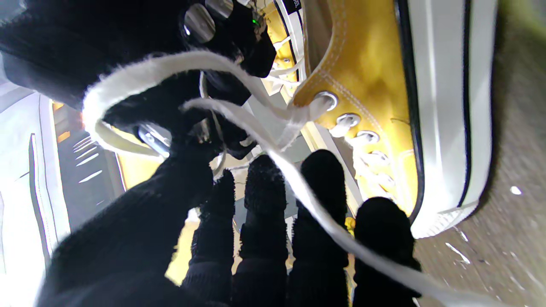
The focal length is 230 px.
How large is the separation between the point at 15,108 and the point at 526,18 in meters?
1.202

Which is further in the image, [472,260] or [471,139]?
[472,260]

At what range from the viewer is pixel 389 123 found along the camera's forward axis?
0.346 ft

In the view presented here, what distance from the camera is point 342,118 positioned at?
114mm

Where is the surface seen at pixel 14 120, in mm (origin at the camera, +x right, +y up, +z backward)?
(-857, 156, -781)

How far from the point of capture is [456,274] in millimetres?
197

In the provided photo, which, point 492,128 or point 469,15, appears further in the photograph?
point 492,128

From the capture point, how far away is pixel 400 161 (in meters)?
0.116

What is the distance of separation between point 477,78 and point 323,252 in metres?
0.087

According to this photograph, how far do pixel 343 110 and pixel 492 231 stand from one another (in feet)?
0.370

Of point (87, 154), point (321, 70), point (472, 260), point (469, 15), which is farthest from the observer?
point (87, 154)

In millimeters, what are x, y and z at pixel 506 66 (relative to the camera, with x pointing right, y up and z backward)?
(86, 35, -81)

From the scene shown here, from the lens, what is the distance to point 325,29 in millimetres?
95

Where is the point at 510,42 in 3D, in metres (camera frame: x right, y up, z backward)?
(0.082, 0.041, -0.076)

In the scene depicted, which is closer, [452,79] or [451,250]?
[452,79]

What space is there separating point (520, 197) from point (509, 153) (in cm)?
2.1

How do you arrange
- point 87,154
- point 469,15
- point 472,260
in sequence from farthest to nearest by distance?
1. point 87,154
2. point 472,260
3. point 469,15

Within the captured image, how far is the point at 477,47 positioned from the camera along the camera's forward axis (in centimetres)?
7.7

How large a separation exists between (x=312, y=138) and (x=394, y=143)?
0.415m

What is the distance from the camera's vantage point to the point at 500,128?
0.095m

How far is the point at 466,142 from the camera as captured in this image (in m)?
0.097

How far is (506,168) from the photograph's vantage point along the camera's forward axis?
10.1cm

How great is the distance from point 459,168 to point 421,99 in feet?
0.142
